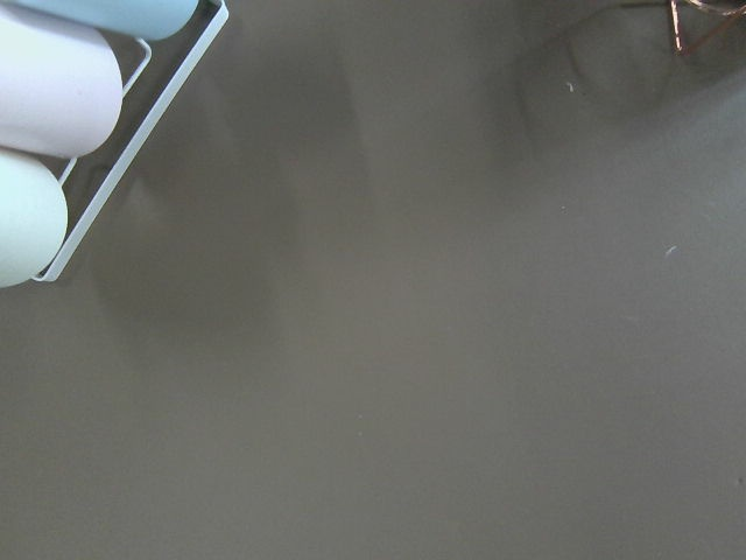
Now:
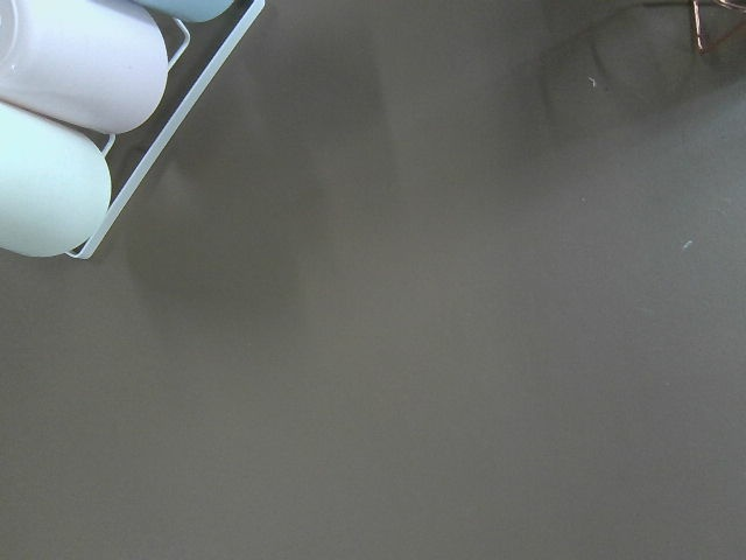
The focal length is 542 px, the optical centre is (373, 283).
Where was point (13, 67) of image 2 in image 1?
out of view
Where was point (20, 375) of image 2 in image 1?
out of view
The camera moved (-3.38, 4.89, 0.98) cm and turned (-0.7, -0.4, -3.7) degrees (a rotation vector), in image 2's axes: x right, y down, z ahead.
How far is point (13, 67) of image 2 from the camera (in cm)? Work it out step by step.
Match in image 1: out of view, so can't triangulate
Depth ≈ 23.5 cm
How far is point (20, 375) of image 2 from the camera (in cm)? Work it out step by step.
Match in image 1: out of view, so can't triangulate
Depth ≈ 37.3 cm
